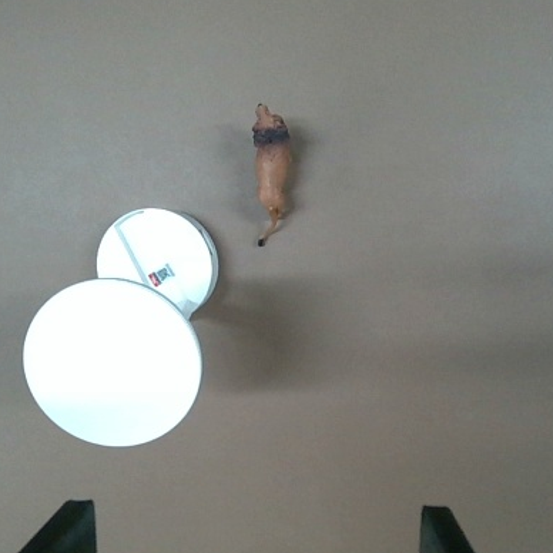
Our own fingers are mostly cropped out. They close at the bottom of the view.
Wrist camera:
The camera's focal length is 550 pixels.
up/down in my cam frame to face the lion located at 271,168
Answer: Up.
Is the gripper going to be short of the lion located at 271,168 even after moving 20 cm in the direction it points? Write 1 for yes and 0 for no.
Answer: 1
